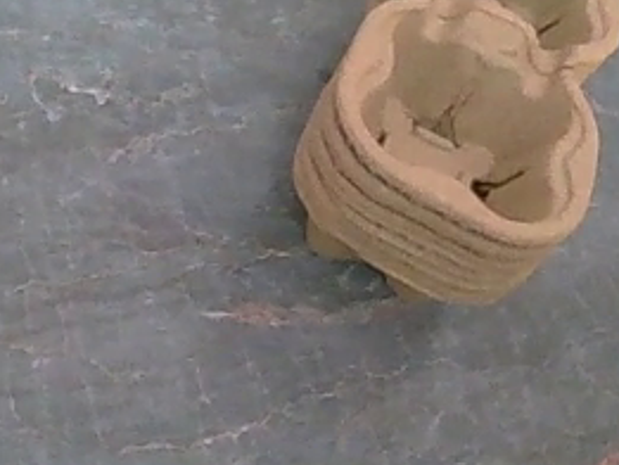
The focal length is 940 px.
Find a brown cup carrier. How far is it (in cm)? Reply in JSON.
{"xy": [447, 150], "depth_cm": 40.1}
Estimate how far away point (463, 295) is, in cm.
36.2
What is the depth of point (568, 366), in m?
0.42
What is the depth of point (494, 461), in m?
0.38
